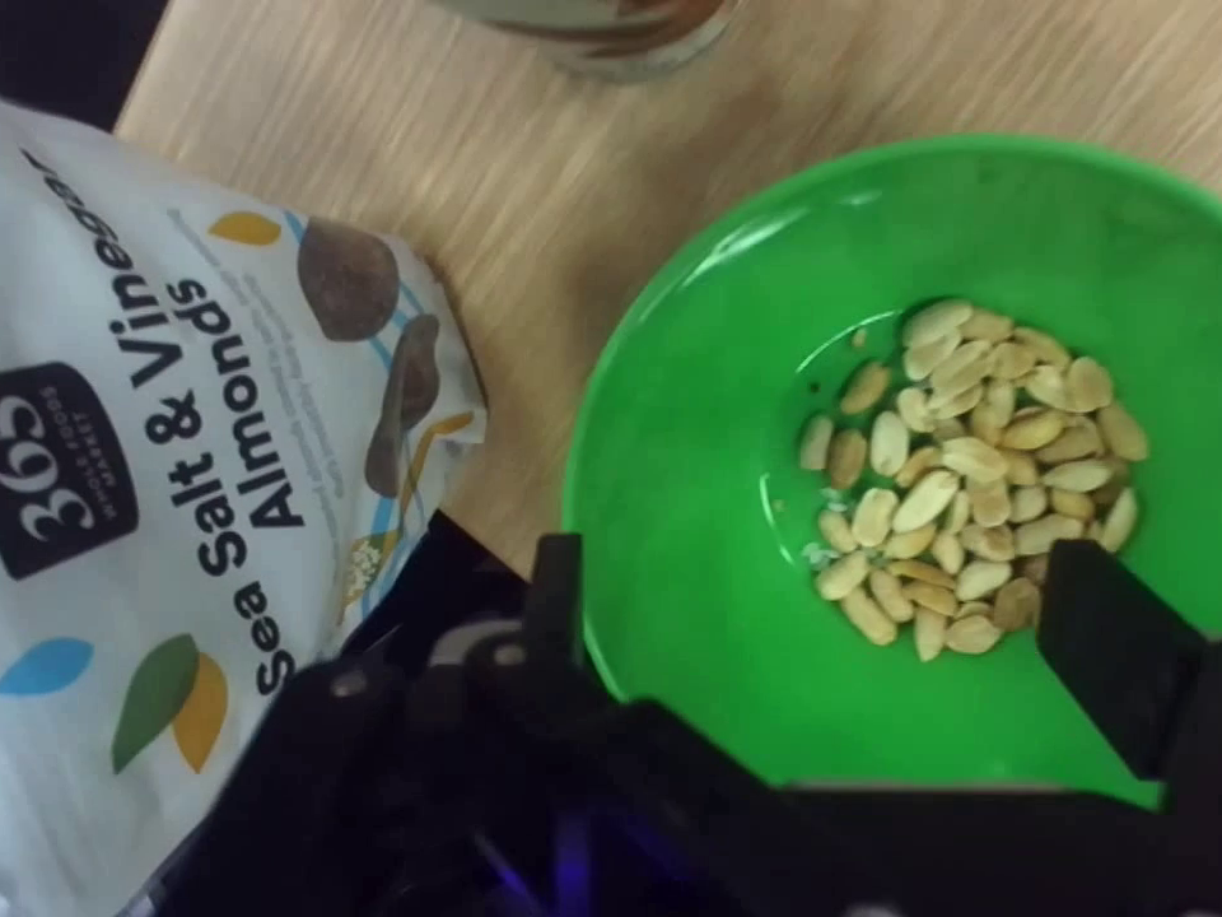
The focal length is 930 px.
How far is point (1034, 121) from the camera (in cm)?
21.7
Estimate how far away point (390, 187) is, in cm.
26.1
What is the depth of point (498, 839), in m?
0.116
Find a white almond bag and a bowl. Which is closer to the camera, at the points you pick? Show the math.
White almond bag: at (152, 446), depth: about 16.6 cm
Bowl: at (699, 446), depth: about 24.0 cm
Compare the depths: 16.6 < 24.0
Answer: white almond bag
